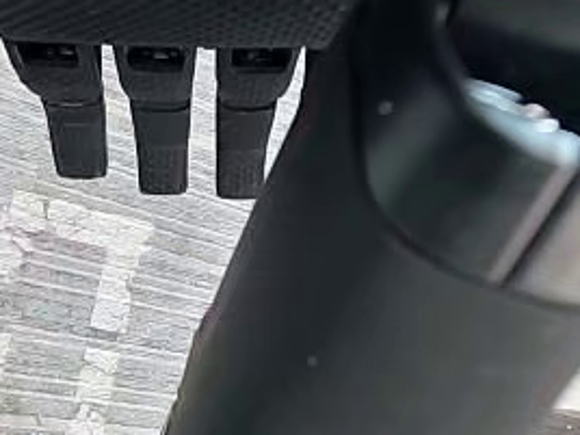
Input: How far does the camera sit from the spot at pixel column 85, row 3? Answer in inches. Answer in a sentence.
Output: The spot at pixel column 85, row 3 appears at a camera distance of 2.9 inches.
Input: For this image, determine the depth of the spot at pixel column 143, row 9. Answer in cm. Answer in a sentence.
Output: The z-distance from the camera to the spot at pixel column 143, row 9 is 7.6 centimetres.
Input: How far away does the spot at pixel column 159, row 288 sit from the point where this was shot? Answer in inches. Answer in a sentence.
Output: Measured from the camera, the spot at pixel column 159, row 288 is 28.3 inches away.
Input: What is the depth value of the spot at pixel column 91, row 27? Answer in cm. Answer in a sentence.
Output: The range from the camera to the spot at pixel column 91, row 27 is 7.9 centimetres.
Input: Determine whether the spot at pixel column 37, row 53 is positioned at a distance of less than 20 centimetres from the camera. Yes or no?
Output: yes
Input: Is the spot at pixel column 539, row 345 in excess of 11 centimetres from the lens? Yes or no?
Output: no
